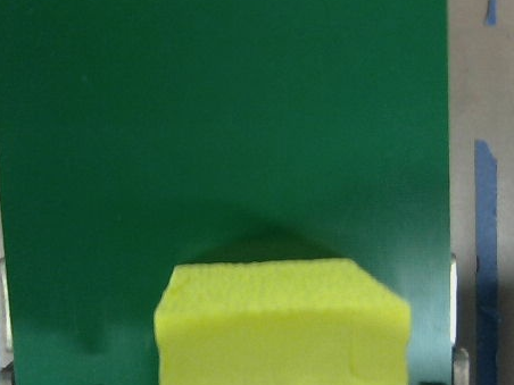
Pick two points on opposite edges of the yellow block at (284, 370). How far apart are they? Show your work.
Physical size ~ 6.3 cm
Endpoints: (159, 373), (407, 369)
Apparent size = sqrt((407 - 159)**2 + (373 - 369)**2) = 248 px
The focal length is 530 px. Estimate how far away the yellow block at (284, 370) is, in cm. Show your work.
Distance = focal length * physical size / apparent size = 530 * 6.3 / 248 = 13.5 cm
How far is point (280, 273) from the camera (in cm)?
16.3
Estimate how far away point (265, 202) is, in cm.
17.4
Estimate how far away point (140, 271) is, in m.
0.177
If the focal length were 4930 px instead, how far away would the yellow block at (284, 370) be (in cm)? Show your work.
Distance = focal length * physical size / apparent size = 4930 * 6.3 / 248 = 125.2 cm
